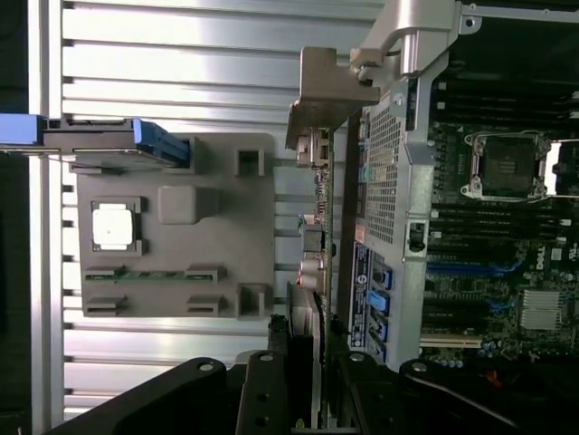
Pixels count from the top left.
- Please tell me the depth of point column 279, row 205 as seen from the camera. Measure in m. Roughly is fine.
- 0.41 m
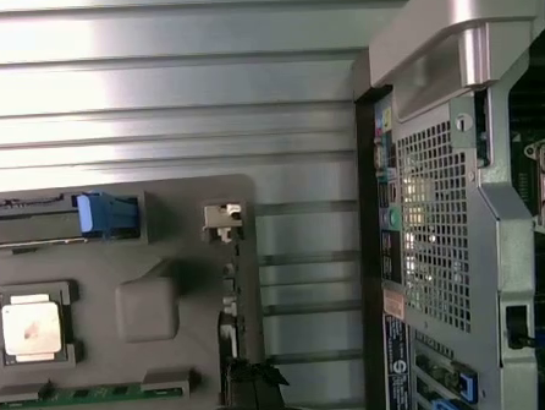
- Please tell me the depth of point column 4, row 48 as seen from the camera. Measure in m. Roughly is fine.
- 0.36 m
